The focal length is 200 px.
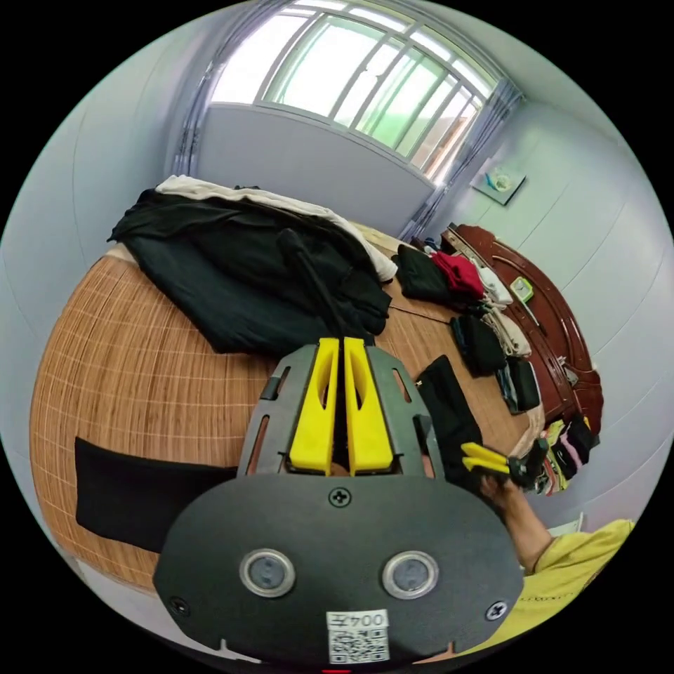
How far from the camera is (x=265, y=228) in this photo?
0.730 m

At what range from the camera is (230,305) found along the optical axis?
56.3 cm

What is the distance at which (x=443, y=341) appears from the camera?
43.21 inches

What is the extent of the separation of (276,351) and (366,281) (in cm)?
56.1

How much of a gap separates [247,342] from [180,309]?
0.917 ft

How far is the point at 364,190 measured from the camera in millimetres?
2167

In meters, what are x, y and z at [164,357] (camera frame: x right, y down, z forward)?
(-0.486, 0.039, 0.426)

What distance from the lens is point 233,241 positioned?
25.88 inches

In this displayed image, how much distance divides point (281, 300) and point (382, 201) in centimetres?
261.2

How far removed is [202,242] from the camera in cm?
61.4

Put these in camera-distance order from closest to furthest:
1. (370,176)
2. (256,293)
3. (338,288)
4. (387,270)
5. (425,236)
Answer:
(256,293) → (338,288) → (387,270) → (370,176) → (425,236)

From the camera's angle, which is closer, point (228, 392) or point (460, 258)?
point (228, 392)

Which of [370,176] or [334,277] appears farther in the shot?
[370,176]

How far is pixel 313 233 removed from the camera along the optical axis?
31.12 inches

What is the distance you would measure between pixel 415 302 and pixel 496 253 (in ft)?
5.847

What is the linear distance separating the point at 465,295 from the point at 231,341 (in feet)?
5.112

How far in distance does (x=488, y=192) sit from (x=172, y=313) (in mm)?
3606

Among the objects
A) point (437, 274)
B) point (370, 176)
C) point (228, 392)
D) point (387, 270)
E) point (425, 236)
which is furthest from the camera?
point (425, 236)

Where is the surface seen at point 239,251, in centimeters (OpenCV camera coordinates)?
(-37.2, -34.6, 64.7)

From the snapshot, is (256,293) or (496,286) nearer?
(256,293)

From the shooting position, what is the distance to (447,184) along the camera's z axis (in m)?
2.125

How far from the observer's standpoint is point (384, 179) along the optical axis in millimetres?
2066

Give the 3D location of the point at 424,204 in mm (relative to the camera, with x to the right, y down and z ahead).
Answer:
(1310, -2118, 2424)
